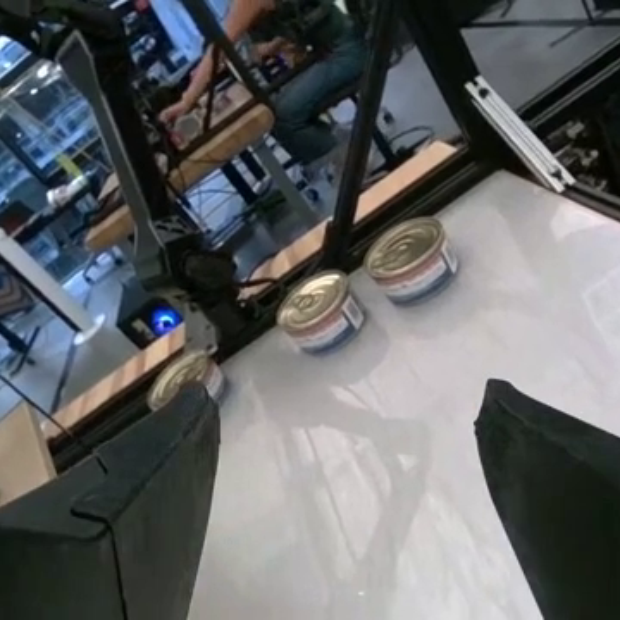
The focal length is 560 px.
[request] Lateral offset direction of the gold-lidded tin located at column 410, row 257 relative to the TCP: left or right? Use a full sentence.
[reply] To line up with the gold-lidded tin located at column 410, row 257, the gripper must shift right.
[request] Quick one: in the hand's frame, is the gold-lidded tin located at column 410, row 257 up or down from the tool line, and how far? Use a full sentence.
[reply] The up/down offset of the gold-lidded tin located at column 410, row 257 from the tool axis, in the gripper's own frame, is 7.3cm down.
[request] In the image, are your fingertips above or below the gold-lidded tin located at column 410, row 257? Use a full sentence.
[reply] In the image, the fingertips are below the gold-lidded tin located at column 410, row 257.
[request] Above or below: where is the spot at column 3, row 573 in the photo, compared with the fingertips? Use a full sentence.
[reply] In the photo, the spot at column 3, row 573 is below the fingertips.
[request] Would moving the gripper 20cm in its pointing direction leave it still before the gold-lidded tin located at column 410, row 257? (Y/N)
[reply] Y
